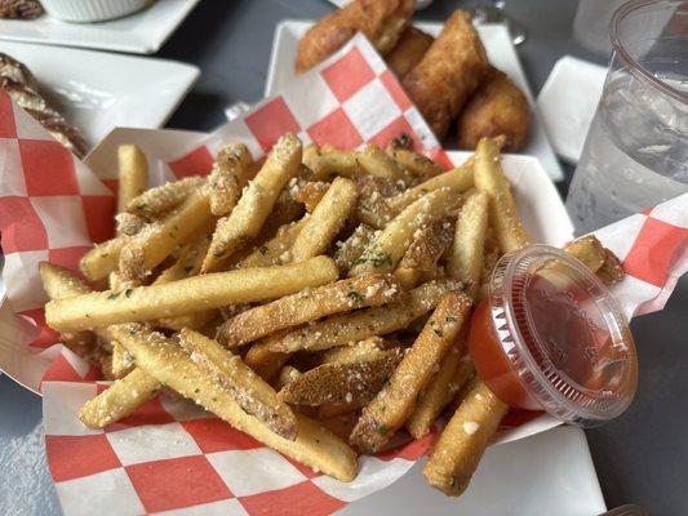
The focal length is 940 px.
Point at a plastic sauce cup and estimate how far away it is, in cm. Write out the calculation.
Position in the image: (554, 338)
Endpoints: (497, 262), (613, 417)
Size in the image = √((613 − 497)² + (417 − 262)²) = 194 px
True size ≈ 7.0 cm
Depth = focal length × true size / size in the image = 940 × 7.0 / 194 = 33.9 cm
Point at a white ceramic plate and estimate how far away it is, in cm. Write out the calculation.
Position in the image: (495, 56)
Endpoints: (273, 40), (533, 102)
Size in the image = √((533 − 273)² + (102 − 40)²) = 267 px
True size ≈ 14.0 cm
Depth = focal length × true size / size in the image = 940 × 14.0 / 267 = 49.3 cm
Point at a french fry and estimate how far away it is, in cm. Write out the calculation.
Position in the image: (187, 296)
Endpoints: (45, 316), (337, 272)
Size in the image = √((337 − 45)² + (316 − 272)²) = 295 px
True size ≈ 10.7 cm
Depth = focal length × true size / size in the image = 940 × 10.7 / 295 = 34.1 cm
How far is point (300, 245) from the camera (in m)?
0.356
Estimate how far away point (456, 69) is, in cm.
46.1
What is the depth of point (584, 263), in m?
0.360
